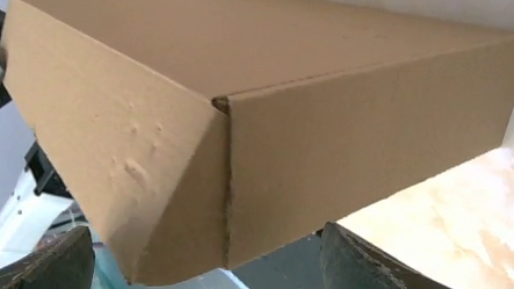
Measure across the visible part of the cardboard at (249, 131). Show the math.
True size ≈ 24.0 cm
Edges: (40, 141), (507, 120)
Size in the image = √((507 - 40)² + (141 - 120)²) = 467 px
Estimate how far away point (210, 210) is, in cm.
13.8
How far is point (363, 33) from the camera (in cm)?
20.9
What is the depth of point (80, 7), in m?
0.254
